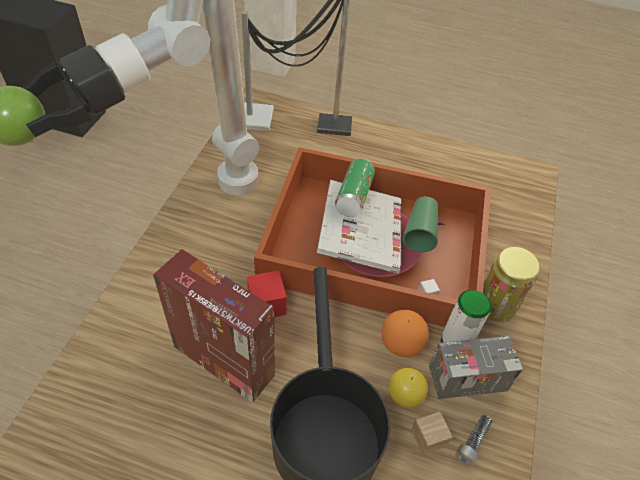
Work out which of the pot @ (x=328, y=415) and pixel (x=300, y=296) is closer to the camera.
=> The pot @ (x=328, y=415).
Work out which of pixel (x=448, y=245) and the cube @ (x=269, y=290) is closer to the camera.
=> The cube @ (x=269, y=290).
Depth to the can @ (x=467, y=317), please. Answer in inches.
=> Approximately 35.1 inches.
Depth estimate for the bolt @ (x=473, y=442), please. Answer in inches.
=> Approximately 34.2 inches.
